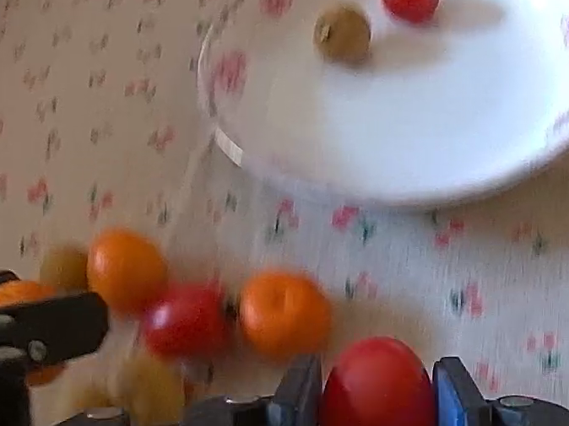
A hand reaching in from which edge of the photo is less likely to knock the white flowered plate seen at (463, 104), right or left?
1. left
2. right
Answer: 1
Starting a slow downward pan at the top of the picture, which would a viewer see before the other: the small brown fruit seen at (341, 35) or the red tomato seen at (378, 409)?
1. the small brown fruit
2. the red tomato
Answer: 1
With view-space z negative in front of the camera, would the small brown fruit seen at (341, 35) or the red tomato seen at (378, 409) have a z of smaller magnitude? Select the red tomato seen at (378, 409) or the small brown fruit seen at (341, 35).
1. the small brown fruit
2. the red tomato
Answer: 2
